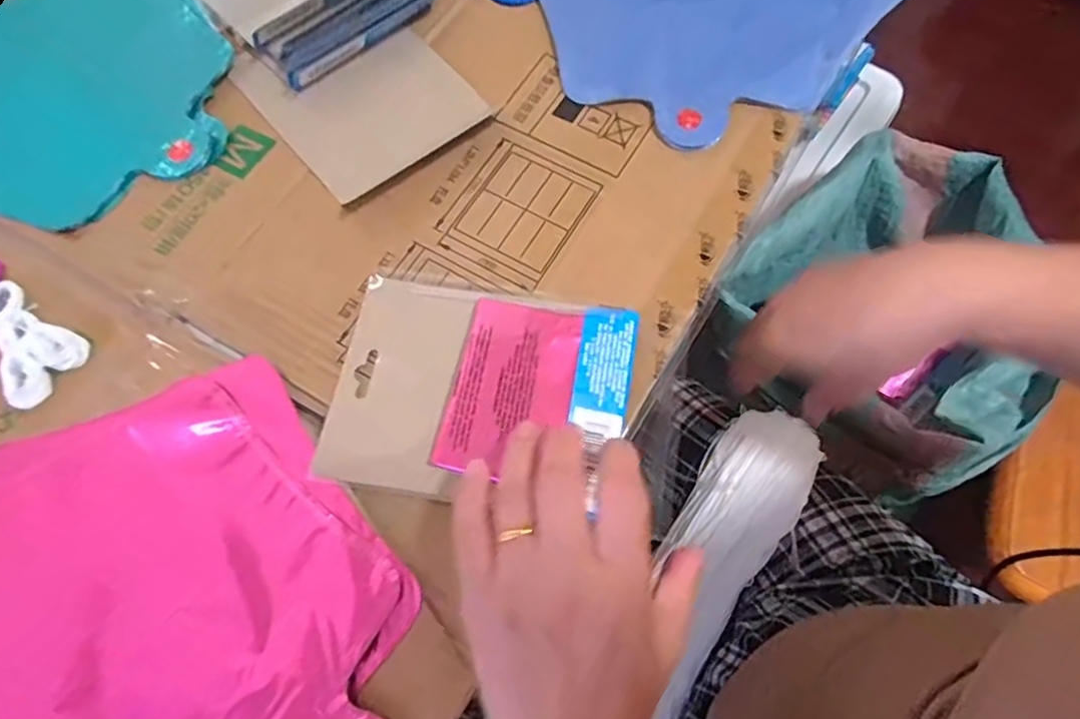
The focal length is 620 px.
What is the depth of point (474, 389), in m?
0.319
